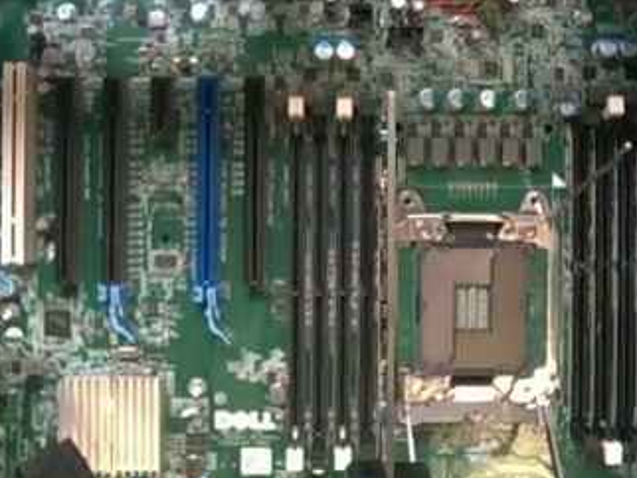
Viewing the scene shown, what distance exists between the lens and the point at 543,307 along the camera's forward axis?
34.6 centimetres

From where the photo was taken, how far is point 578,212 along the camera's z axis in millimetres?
341

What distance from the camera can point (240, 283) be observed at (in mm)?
346

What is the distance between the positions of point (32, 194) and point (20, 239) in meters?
0.022

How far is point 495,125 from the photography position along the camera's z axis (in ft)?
1.123

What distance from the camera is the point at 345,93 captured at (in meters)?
0.339

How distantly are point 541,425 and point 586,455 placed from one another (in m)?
0.026

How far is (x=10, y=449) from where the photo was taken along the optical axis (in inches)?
13.76

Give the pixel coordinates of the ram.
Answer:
(390, 305)

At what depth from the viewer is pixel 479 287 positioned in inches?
13.58

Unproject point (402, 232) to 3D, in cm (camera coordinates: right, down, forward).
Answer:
(3.7, -0.3, 34.1)

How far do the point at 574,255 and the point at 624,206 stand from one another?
3.1 centimetres

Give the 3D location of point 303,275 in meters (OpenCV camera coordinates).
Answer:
(-0.006, 0.016, 0.344)

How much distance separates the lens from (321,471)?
34.7 cm

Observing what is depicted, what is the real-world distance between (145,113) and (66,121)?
0.034 metres
